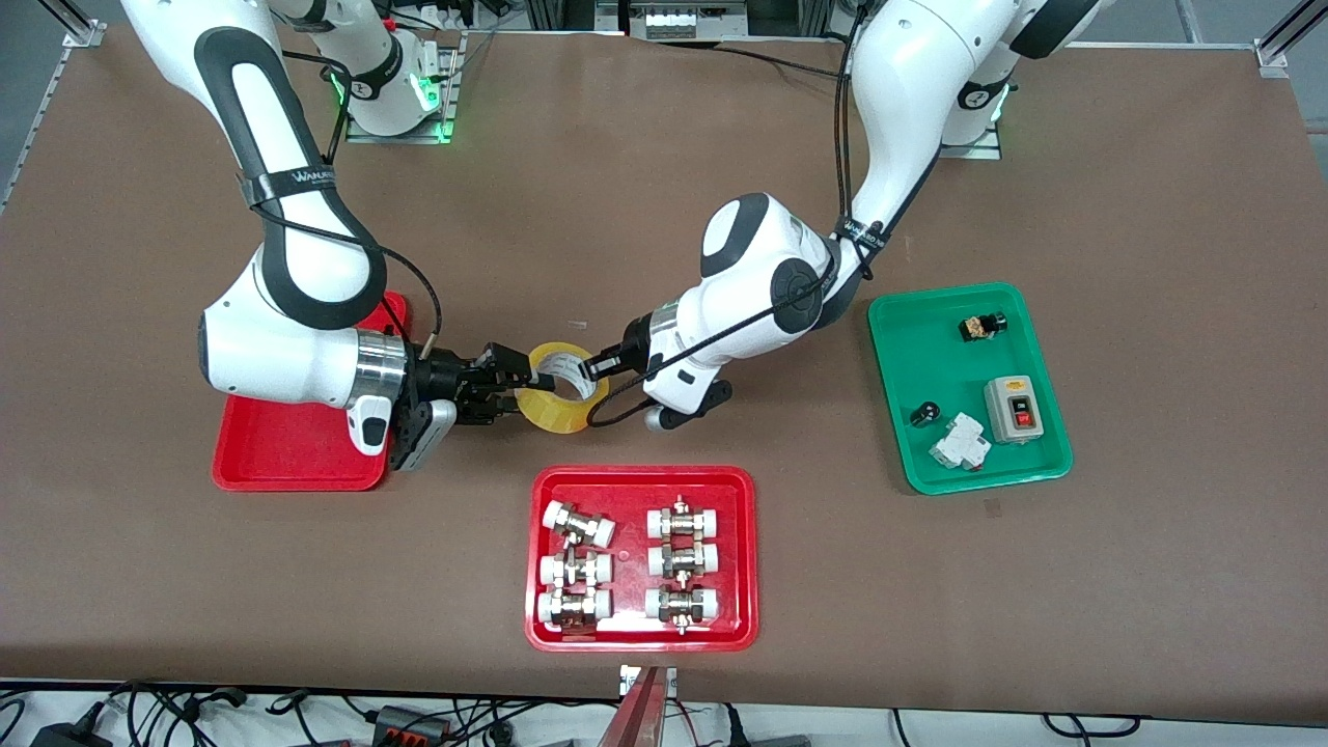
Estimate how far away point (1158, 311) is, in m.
1.15
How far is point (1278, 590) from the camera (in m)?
1.01
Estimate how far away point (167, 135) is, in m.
1.27
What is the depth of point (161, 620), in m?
0.99
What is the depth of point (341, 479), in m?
1.05
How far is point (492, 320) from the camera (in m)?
1.15
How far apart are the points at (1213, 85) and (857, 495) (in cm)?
109.5
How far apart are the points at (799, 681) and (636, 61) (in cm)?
112.7
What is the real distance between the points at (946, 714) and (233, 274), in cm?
134.2
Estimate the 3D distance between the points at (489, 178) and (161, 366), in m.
0.63
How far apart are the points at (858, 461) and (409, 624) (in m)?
0.72
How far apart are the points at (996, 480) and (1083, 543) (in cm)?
15.8
